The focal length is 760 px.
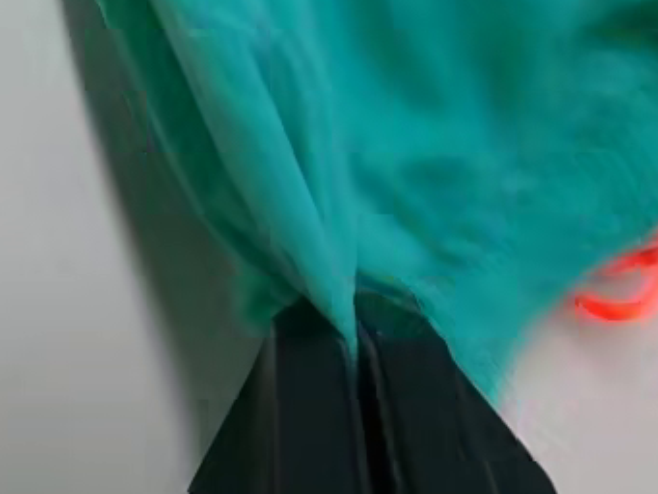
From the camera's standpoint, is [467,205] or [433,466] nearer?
[433,466]

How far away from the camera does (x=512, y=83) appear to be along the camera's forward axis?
0.393 ft

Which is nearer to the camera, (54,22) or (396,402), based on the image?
(396,402)

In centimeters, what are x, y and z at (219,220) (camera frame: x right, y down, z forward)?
(-1.5, -0.3, 9.9)

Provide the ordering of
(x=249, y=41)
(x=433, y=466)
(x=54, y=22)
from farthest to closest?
(x=54, y=22) > (x=249, y=41) > (x=433, y=466)

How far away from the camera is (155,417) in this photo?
11.5 cm

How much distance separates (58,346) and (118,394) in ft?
0.038

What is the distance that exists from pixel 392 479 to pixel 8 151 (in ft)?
0.265

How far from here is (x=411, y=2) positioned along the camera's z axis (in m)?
0.116

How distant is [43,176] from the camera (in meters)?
0.115

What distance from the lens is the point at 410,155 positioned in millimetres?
113

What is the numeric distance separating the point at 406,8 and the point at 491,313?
48mm

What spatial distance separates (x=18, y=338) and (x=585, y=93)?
9.7cm

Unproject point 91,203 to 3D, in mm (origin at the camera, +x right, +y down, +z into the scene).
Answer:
(-38, -7, 117)

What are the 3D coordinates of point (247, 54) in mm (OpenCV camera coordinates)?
(-9, -22, 87)

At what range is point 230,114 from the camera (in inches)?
3.32

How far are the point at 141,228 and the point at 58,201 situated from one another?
0.54 inches

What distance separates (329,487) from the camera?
0.203ft

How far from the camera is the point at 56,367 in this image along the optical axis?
0.360 ft

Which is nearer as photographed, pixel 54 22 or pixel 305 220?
pixel 305 220

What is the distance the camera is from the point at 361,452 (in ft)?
0.216

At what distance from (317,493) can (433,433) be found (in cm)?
1.3

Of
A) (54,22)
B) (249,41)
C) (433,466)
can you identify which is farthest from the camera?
(54,22)
